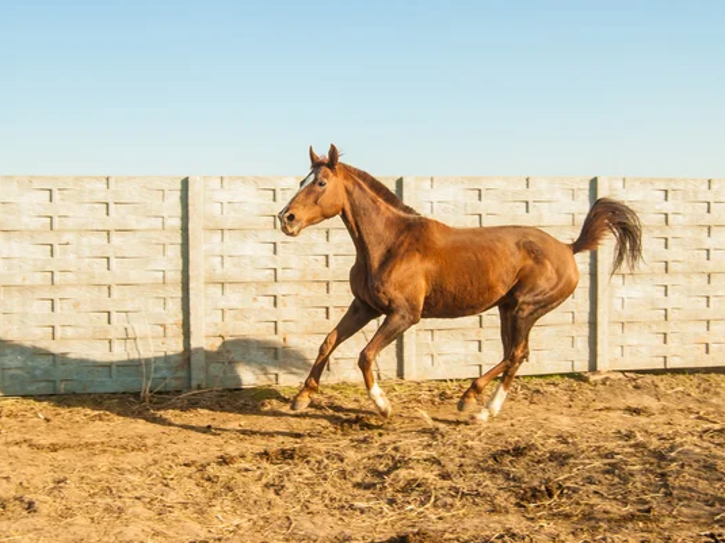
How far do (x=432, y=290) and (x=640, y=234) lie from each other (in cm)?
225

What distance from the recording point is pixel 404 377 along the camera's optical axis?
8.22 metres

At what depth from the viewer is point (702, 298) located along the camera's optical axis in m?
8.99

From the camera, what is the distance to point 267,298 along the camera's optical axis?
788cm

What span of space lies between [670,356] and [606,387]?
1110mm

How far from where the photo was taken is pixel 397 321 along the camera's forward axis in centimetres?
638

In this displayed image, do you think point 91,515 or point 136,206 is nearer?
point 91,515

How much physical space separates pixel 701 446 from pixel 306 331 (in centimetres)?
393

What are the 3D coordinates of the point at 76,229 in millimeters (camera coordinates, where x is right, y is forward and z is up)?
(-2828, 7557, 415)

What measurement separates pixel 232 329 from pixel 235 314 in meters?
0.16

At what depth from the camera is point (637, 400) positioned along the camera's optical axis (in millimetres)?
7991

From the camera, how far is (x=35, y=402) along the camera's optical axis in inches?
290

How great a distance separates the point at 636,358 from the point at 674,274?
1.07 meters

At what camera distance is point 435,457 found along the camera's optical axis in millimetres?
5214

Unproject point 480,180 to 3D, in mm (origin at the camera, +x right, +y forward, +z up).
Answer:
(1285, 8360, 990)

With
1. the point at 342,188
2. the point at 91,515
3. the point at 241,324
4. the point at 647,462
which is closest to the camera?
the point at 91,515

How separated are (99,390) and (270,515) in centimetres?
393

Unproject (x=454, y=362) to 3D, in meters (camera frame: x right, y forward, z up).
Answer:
(1.00, 8.33, -0.99)

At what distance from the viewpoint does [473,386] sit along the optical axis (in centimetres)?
676

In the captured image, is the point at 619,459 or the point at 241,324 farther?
the point at 241,324

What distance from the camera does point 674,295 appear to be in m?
8.88

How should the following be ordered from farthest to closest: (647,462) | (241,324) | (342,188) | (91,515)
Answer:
(241,324) → (342,188) → (647,462) → (91,515)

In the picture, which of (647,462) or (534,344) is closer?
(647,462)
